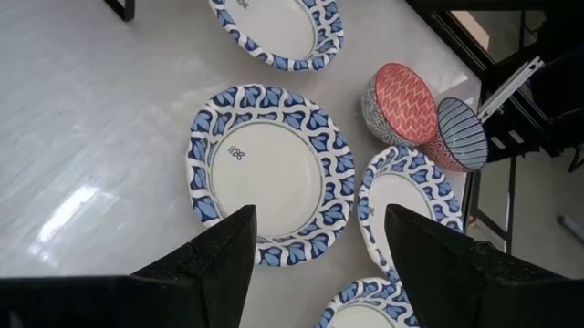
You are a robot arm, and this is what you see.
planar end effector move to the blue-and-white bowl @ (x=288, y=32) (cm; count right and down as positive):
[-2.0, -9.2]
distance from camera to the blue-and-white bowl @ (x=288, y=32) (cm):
40.4
